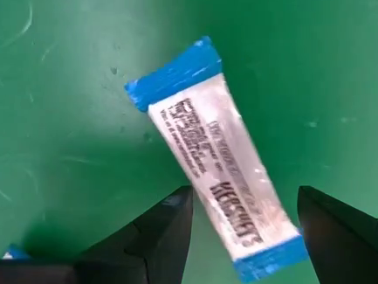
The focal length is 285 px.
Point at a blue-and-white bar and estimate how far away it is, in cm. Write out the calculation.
Location: (219, 164)
Endpoints: (167, 63), (280, 268)
Size in the image = √((280 − 167)² + (268 − 63)²) = 234 px
True size ≈ 9.6 cm
Depth = focal length × true size ÷ size in the image = 285 × 9.6 ÷ 234 = 11.7 cm
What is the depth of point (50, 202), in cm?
11.6
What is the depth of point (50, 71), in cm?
10.5
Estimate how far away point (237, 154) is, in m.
0.106
